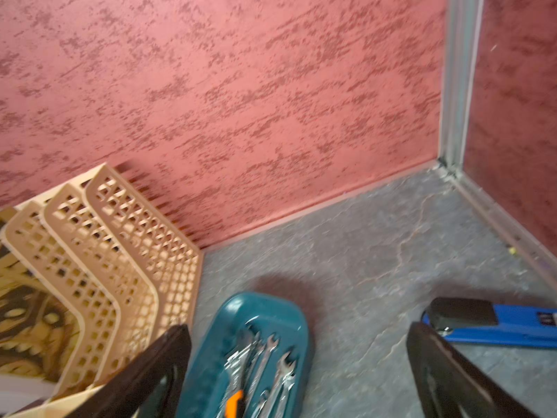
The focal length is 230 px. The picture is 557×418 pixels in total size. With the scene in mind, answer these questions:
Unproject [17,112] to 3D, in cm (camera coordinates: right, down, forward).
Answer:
(-41.4, -14.4, 40.2)

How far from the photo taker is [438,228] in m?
0.38

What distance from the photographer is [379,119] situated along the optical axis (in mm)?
440

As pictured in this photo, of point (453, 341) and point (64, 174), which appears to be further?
point (64, 174)

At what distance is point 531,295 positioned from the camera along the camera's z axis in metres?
0.28

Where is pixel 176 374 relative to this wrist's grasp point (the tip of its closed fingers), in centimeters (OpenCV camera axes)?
(-4.5, 0.8, -0.4)

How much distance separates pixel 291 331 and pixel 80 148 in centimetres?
47.9

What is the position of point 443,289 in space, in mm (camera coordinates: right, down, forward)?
(242, 110, 327)

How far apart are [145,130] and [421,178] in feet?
1.75

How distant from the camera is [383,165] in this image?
507 millimetres

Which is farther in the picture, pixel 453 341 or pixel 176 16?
pixel 176 16

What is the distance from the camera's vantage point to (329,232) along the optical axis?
0.48 metres

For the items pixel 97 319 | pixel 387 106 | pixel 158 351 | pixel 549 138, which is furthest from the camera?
pixel 97 319

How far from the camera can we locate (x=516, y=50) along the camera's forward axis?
11.11 inches

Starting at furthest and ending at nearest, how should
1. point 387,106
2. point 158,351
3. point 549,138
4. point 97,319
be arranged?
point 97,319
point 387,106
point 549,138
point 158,351

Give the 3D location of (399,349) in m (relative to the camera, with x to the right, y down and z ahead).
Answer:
(0.164, 0.177, 0.308)

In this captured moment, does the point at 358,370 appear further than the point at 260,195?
No

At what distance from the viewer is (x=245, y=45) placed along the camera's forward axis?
13.97 inches

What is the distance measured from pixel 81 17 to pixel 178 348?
43.3cm

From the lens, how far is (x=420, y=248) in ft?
1.24

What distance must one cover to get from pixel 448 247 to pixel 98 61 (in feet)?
1.96

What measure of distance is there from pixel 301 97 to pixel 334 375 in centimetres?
40.9

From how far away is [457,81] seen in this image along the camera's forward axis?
0.39m

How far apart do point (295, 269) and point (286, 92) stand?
0.999 feet

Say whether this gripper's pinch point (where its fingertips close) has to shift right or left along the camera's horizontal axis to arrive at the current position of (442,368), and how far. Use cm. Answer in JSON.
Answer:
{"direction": "right", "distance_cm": 4.4}

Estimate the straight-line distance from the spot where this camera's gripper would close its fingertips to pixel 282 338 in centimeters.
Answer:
33.0

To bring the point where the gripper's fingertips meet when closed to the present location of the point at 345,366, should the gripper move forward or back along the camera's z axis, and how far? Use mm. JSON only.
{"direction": "forward", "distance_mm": 229}
